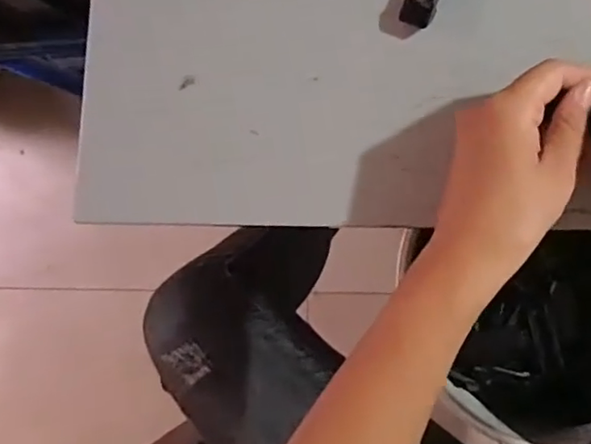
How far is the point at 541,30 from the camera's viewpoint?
13.23 inches

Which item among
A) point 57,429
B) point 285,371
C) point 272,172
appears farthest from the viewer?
point 57,429

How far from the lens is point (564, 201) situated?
0.885 ft

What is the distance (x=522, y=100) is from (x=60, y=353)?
3.301 feet

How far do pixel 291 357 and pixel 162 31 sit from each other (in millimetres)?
284

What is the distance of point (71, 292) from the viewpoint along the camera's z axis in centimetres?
108.4

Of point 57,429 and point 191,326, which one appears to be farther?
point 57,429

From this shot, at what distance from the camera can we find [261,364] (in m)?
0.51

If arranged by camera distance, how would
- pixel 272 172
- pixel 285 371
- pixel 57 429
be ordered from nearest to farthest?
pixel 272 172 < pixel 285 371 < pixel 57 429

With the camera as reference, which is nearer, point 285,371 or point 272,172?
point 272,172

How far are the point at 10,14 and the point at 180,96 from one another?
385 millimetres

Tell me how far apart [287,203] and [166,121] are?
0.10 meters

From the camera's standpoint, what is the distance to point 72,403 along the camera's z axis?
109.1 centimetres

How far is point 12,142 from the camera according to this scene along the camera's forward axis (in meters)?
1.13

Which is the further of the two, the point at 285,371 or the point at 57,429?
the point at 57,429

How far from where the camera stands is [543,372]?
0.52 m

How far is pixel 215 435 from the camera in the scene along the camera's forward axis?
522 millimetres

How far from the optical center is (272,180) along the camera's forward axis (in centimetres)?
37.6

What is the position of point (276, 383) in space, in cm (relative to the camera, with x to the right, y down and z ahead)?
(-1.1, 13.2, 51.0)

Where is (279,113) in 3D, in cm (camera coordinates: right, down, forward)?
(-0.8, -7.1, 38.0)

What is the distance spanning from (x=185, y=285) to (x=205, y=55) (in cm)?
23.4

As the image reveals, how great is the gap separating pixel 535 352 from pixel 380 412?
0.945ft

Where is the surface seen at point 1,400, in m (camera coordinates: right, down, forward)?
(-0.492, 0.298, 1.124)
